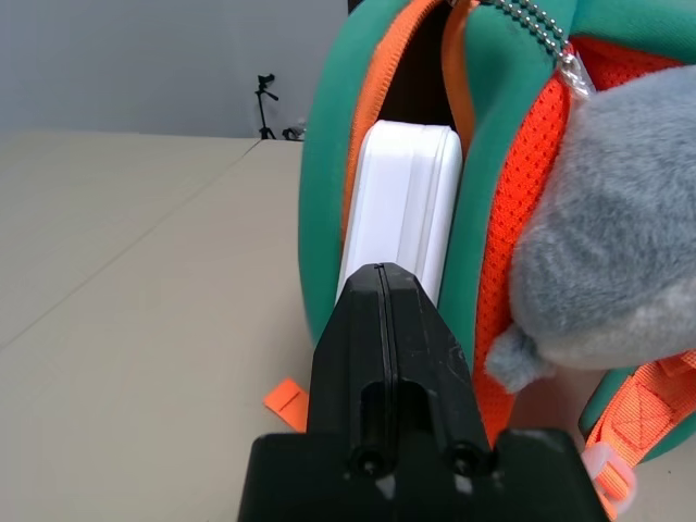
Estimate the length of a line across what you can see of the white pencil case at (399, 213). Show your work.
True size ≈ 3.2 cm
Edges: (351, 205), (450, 222)
Apparent size = √((450 − 351)² + (222 − 205)²) = 100 px
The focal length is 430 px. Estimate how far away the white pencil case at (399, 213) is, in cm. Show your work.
Depth = focal length × true size / apparent size = 430 × 3.2 / 100 = 13.8 cm
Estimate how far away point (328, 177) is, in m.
0.151
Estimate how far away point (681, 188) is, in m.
0.087
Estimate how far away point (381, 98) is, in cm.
14.6
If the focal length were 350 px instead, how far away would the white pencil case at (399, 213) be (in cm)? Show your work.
Depth = focal length × true size / apparent size = 350 × 3.2 / 100 = 11.2 cm
